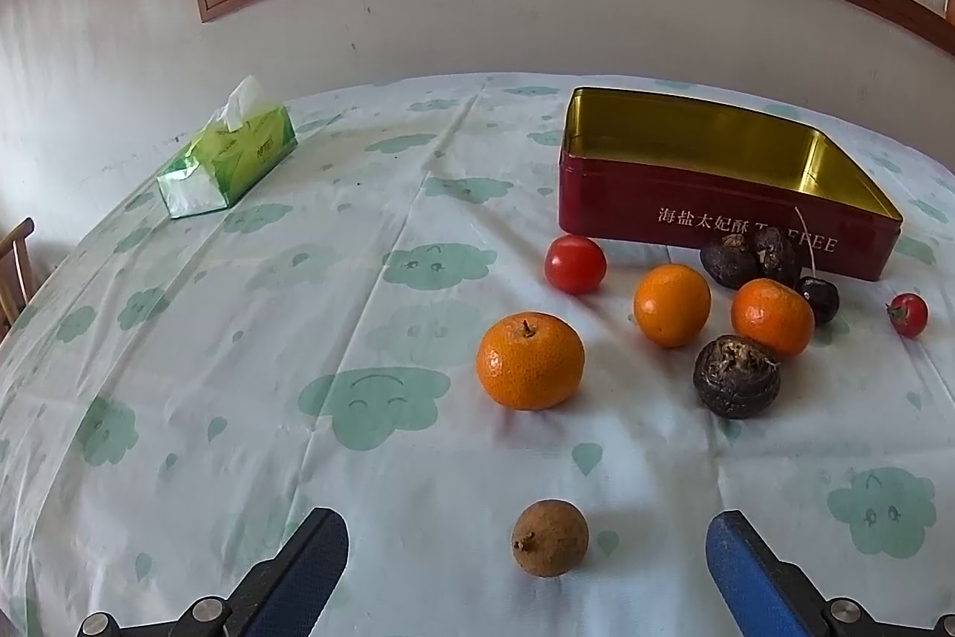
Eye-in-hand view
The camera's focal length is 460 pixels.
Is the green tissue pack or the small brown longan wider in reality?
the green tissue pack
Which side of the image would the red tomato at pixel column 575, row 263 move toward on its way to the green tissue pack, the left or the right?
left
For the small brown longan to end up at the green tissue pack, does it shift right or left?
left
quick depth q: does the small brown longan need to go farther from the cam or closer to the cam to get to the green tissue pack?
farther
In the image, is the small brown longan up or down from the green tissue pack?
down
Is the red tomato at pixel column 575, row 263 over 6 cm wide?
no
